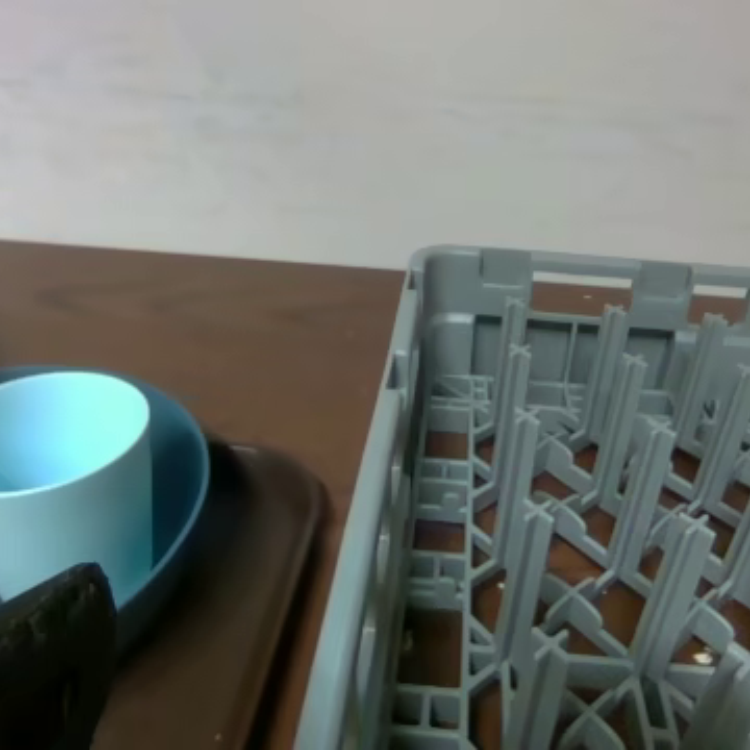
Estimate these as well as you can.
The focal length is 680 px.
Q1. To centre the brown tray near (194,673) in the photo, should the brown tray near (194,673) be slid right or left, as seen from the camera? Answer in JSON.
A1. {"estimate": "right"}

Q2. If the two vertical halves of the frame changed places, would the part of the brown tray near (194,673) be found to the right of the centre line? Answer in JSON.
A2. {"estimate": "yes"}

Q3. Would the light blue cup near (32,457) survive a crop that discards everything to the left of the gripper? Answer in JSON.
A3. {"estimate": "no"}

